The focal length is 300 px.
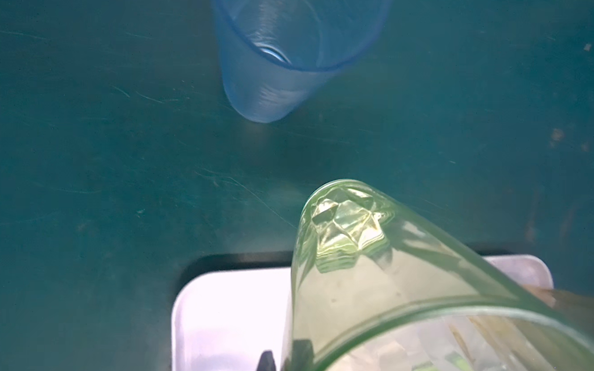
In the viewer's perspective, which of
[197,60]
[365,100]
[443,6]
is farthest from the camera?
[443,6]

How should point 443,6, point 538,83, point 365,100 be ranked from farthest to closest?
point 538,83 > point 443,6 > point 365,100

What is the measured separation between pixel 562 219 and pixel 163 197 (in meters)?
0.423

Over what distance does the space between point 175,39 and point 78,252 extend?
0.178 meters

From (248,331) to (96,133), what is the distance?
19.7 centimetres

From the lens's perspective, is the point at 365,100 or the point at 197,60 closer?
the point at 197,60

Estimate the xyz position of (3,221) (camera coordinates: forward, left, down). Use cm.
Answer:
(21.3, 22.1, 2.5)

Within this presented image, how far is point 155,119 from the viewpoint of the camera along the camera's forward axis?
0.242 m

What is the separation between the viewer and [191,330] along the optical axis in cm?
24.5

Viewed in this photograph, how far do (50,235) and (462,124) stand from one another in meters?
0.385

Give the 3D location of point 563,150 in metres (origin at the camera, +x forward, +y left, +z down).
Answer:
(0.353, -0.296, -0.036)

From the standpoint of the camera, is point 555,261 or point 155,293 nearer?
point 155,293

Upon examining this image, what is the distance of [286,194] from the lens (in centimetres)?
27.0

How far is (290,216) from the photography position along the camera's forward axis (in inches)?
10.67

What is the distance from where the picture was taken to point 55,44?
0.223 meters

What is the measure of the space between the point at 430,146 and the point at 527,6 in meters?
0.188

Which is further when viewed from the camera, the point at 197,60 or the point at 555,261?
the point at 555,261

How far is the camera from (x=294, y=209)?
0.272 metres

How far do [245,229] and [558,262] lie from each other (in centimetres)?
35.1

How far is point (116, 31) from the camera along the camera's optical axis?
9.25 inches

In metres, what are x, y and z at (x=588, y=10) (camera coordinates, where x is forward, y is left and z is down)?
(0.363, -0.329, -0.185)

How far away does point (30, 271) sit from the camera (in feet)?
0.714

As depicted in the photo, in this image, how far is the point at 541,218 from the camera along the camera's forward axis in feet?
1.132
